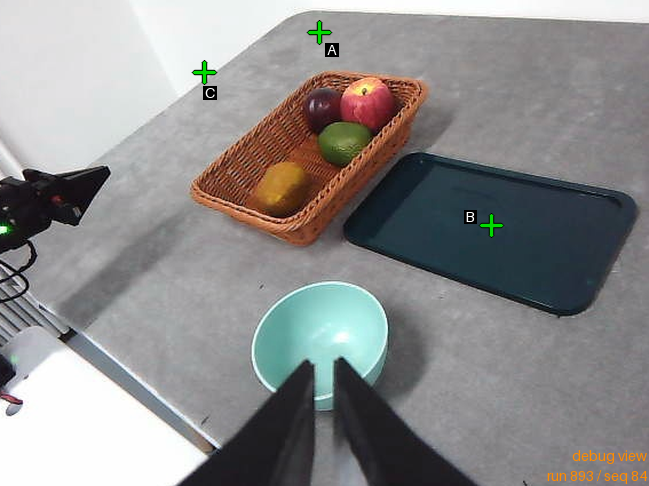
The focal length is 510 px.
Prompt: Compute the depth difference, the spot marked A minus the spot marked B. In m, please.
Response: About 0.474 metres.

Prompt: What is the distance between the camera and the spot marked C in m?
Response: About 1.528 metres.

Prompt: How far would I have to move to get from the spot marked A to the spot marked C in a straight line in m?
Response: About 0.625 metres.

